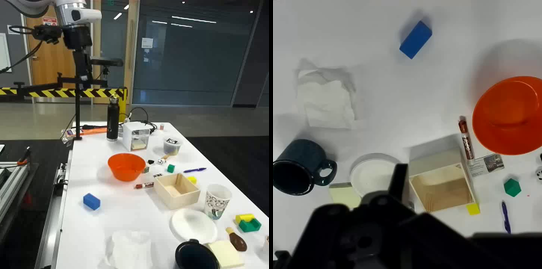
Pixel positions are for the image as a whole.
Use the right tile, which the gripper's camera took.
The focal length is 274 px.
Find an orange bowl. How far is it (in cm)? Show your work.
Location: (518, 115)
Edge pixels: (517, 76), (517, 154)
Apparent size = 154 − 76 = 78 px
Actual size ≈ 16.1 cm
Depth = focal length × actual size ÷ apparent size = 274 × 16.1 ÷ 78 = 56.6 cm
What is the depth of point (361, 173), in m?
0.699
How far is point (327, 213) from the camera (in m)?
0.104
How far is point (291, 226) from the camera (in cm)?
84.3
